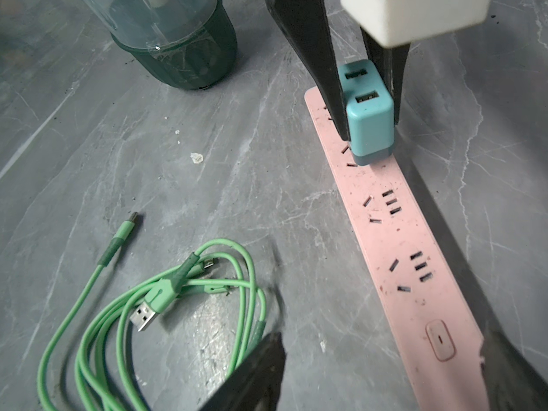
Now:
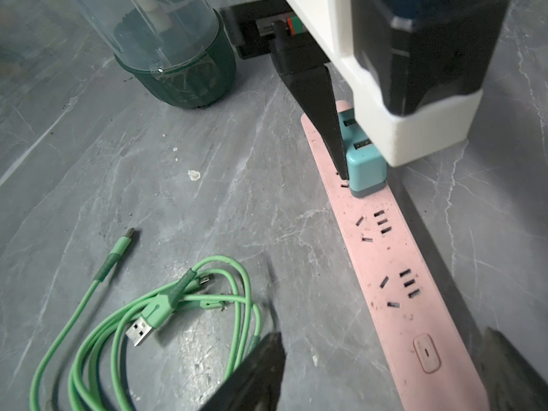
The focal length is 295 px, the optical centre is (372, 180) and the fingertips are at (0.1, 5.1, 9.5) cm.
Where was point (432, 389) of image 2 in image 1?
[446, 378]
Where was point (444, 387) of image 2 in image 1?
[458, 376]
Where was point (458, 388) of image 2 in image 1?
[474, 376]
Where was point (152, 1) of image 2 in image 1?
out of view
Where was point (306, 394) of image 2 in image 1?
[314, 381]
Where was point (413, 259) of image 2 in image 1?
[425, 241]
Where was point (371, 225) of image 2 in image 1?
[379, 206]
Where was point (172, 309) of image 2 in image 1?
[176, 294]
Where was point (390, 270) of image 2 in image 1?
[400, 253]
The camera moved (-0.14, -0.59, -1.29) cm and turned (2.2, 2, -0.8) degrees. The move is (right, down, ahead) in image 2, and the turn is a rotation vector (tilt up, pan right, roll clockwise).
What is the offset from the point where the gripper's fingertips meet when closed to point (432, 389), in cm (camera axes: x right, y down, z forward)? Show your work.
Match in image 1: (446, 378)
Lens distortion: small
Without the rotation = (446, 378) rotated by (-2.2, -2, 0.8) degrees = (434, 394)
Parallax in y = 394 - 389 = 5 px, too small to triangulate
Estimated depth: about 15.6 cm
Right of the camera: about 3.1 cm
Down from the camera: about 10.4 cm
From the fingertips = (right, down, depth) - fingertips = (3.1, 10.4, 15.6) - (0.1, 5.1, 9.5) = (3.0, 5.3, 6.1) cm
Between the fingers? no
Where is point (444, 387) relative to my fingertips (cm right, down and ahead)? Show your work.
Match in image 1: (458, 376)
Lens distortion: small
Without the rotation = (458, 376) rotated by (-2.2, -2, 0.8) degrees = (446, 392)
Parallax in y = 392 - 387 = 5 px, too small to triangulate
Estimated depth: about 15.6 cm
Right of the camera: about 3.7 cm
Down from the camera: about 10.2 cm
From the fingertips = (right, down, depth) - fingertips = (3.7, 10.2, 15.6) - (0.1, 5.1, 9.5) = (3.6, 5.1, 6.1) cm
Between the fingers? no
